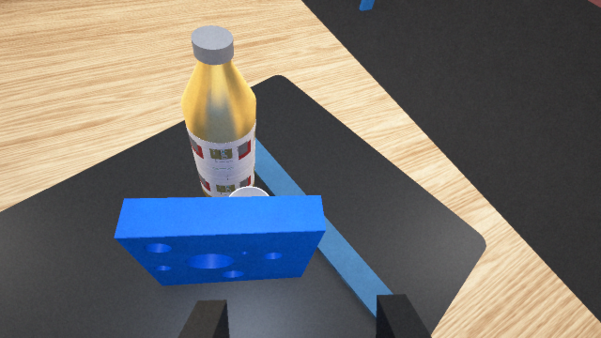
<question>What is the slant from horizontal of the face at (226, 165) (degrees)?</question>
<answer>About 90°.</answer>
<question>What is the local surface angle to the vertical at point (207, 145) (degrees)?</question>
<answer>About 0°.</answer>
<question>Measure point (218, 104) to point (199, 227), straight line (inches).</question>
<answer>About 3.9 inches.</answer>
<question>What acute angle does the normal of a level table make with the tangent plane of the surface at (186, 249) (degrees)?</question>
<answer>About 0°.</answer>
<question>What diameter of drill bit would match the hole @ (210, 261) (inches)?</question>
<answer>About 1.6 inches.</answer>
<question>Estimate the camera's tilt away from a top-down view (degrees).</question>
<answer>About 35°.</answer>
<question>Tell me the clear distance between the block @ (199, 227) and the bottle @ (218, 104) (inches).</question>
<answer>About 2.4 inches.</answer>
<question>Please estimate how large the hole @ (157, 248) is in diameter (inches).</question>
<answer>About 0.8 inches.</answer>
